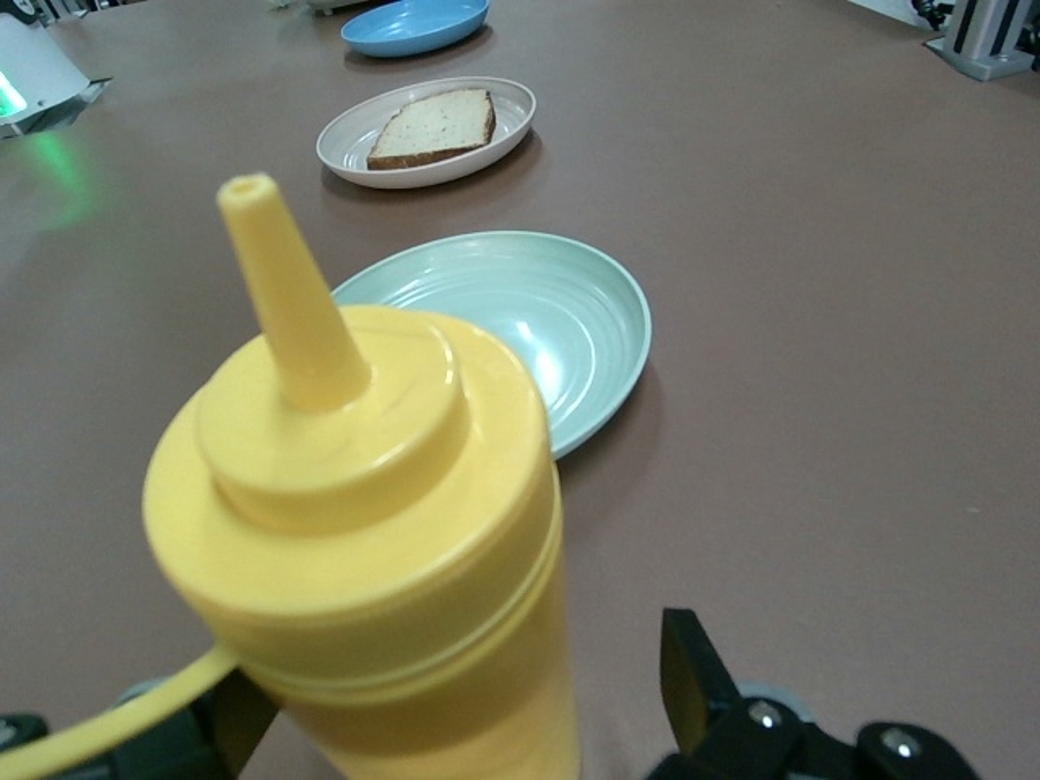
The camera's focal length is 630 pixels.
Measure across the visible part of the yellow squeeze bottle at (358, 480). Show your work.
True span ≈ 5.5 cm
Edge pixels: (145, 497), (553, 466)
Span in pixels = √((553 − 145)² + (497 − 466)²) = 409 px
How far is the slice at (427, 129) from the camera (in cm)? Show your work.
True span ≈ 11.1 cm
Edge pixels: (374, 144), (493, 112)
Span in pixels = √((493 − 374)² + (144 − 112)²) = 123 px
Depth = focal length × true span / span in pixels = 630 × 11.1 / 123 = 56.9 cm
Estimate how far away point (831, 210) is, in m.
0.412
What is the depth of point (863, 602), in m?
0.230
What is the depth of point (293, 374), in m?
0.080
